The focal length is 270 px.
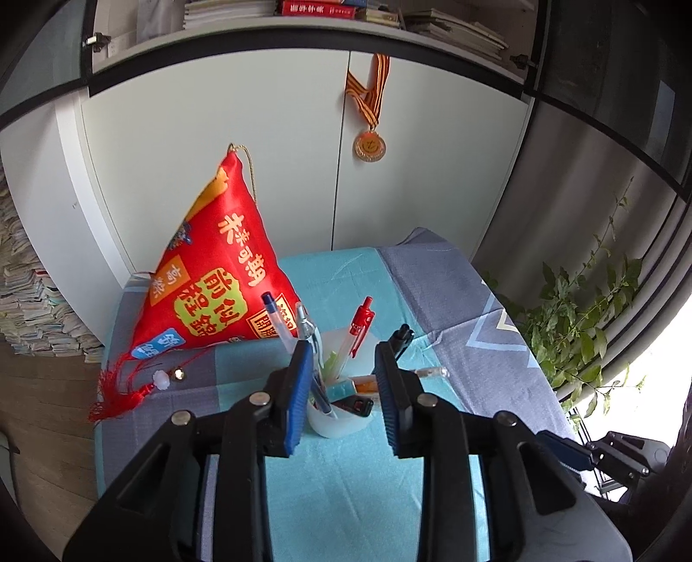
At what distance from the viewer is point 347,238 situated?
659mm

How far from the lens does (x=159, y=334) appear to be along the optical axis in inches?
7.43

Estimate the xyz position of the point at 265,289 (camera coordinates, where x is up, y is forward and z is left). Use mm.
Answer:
(-7, 237, 76)

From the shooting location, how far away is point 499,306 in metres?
0.361

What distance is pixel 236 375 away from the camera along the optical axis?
25.5 centimetres

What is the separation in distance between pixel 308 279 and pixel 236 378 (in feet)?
0.547

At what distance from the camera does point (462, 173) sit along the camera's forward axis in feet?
1.989

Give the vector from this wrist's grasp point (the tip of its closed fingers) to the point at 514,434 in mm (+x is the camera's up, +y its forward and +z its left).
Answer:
(-10, -74, -49)

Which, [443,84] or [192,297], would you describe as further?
[443,84]

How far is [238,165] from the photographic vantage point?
0.212 meters

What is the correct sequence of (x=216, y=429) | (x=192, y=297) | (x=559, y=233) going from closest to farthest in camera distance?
(x=216, y=429) < (x=192, y=297) < (x=559, y=233)

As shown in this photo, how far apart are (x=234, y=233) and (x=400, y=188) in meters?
0.478

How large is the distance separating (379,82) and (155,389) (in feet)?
1.914

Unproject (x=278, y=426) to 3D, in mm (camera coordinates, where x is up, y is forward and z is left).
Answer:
(-44, 70, 21)

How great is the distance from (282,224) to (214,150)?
0.226 metres

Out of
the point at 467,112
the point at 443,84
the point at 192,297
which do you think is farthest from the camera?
the point at 467,112

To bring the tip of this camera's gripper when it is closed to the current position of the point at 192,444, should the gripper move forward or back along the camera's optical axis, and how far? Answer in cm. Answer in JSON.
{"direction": "back", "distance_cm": 7.5}

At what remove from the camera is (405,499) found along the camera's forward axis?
0.600ft

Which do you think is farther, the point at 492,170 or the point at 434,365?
the point at 492,170

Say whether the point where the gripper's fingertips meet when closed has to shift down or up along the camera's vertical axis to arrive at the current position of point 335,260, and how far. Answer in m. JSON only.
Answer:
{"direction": "up", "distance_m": 0.067}

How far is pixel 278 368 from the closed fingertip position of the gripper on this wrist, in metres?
0.168

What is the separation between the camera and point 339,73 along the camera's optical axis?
364 millimetres

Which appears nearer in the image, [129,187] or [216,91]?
[216,91]

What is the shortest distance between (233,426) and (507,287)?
3.074 ft

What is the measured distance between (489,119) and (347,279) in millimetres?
548

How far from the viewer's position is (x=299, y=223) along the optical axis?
0.582 m

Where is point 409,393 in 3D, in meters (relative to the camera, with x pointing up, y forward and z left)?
(-0.038, 0.083, -0.021)
